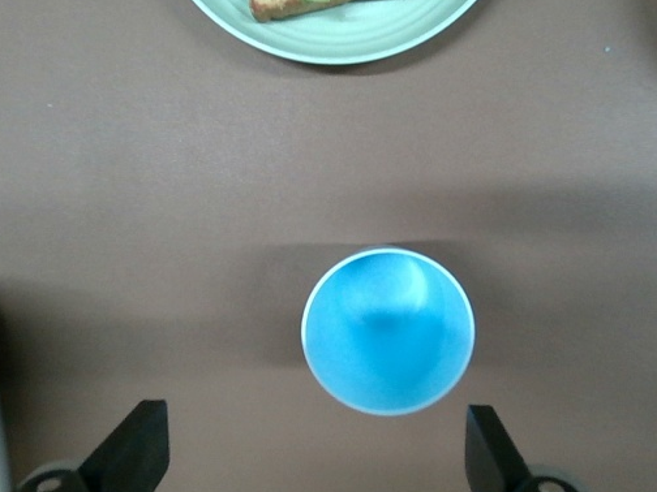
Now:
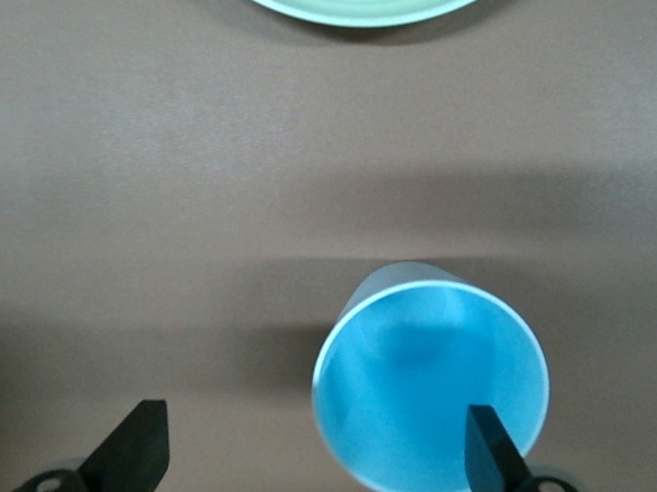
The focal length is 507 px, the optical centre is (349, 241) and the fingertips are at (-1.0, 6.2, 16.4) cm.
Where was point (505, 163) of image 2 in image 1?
[457, 165]
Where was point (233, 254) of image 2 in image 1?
[243, 242]
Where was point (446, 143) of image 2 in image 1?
[408, 151]
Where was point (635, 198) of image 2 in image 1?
[561, 190]
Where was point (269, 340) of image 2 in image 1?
[273, 313]
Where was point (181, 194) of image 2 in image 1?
[201, 195]
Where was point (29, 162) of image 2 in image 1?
[82, 172]
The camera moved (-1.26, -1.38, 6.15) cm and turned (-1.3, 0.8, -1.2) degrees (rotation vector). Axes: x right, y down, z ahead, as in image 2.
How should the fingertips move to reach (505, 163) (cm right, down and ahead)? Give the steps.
Same point in image 1: (457, 165)
Lens distortion: small
Corrected for the turn = (457, 165) rotated by (1.3, -0.8, 1.2) degrees = (452, 156)
Parallax in x = 452 - 505 = -53 px
Pixels from centre = 452 - 349 = 103 px
Depth = (focal length * move right - pixels from centre * move ahead) / parallax = (507 * (-1.26) - 103 * 6.15) / (-53) = (-638.82 - 633.45) / (-53) = -1272.27 / (-53) = 24.0 cm
Right of the camera = (x - centre x) * depth / focal length = (505 - 349) * 24.0 / 507 = 7.4 cm
Down from the camera = (y - centre y) * depth / focal length = (163 - 241) * 24.0 / 507 = -3.7 cm
From the fingertips = (right, down, depth) - fingertips = (7.4, -3.7, 24.0) - (-1.0, 6.2, 16.4) = (8.4, -9.9, 7.6) cm
Would closing now pinch that exact spot? no
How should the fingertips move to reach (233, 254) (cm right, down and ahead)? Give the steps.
Same point in image 1: (243, 242)
Lens distortion: small
Corrected for the turn = (243, 242) rotated by (1.3, -0.8, 1.2) degrees = (236, 228)
Parallax in y = 228 - 254 = -26 px
Pixels from centre = 228 - 241 = -13 px
Depth = (focal length * move down - pixels from centre * move ahead) / parallax = (507 * (-1.38) - (-13) * 6.15) / (-26) = (-699.66 - (-79.95)) / (-26) = -619.71 / (-26) = 23.8 cm
Right of the camera = (x - centre x) * depth / focal length = (233 - 349) * 23.8 / 507 = -5.4 cm
Down from the camera = (y - centre y) * depth / focal length = (254 - 241) * 23.8 / 507 = 0.6 cm
From the fingertips = (right, down, depth) - fingertips = (-5.4, 0.6, 23.8) - (-1.0, 6.2, 16.4) = (-4.4, -5.6, 7.4) cm
Would closing now pinch that exact spot? no
